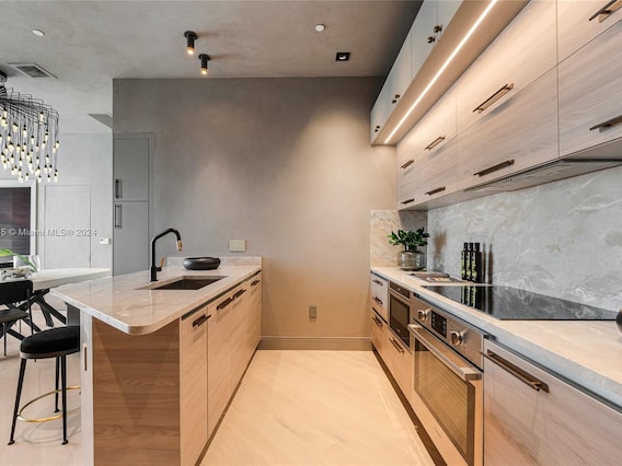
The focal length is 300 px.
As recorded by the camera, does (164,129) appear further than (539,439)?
Yes

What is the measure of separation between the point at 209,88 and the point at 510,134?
299 cm

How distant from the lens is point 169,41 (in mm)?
2651

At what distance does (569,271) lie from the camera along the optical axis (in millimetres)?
1440

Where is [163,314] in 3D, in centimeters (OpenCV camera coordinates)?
(-55, 30, 112)

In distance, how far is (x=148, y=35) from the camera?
2576 millimetres

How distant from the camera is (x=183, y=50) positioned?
2800 mm

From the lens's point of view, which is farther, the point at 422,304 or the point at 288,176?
the point at 288,176

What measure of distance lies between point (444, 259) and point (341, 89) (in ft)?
6.81

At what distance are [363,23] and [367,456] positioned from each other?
9.90 ft

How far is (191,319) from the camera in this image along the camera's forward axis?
4.38 feet

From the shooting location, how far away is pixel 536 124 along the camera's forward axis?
125cm

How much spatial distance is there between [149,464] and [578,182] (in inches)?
88.1

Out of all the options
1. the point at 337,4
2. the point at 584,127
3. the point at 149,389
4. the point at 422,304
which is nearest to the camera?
the point at 584,127

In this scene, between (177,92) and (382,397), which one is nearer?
(382,397)

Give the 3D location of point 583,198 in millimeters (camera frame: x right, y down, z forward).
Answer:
(1225, -156, 1382)

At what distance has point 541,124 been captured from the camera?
122cm

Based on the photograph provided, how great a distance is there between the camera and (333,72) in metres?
3.20

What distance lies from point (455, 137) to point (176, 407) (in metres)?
2.09

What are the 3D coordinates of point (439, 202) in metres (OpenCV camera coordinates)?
(1.10, -0.26, 2.60)

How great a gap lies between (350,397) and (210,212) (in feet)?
7.42

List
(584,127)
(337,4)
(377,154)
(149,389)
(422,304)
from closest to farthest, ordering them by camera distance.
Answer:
1. (584,127)
2. (149,389)
3. (422,304)
4. (337,4)
5. (377,154)

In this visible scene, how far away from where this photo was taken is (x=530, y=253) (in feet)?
5.57
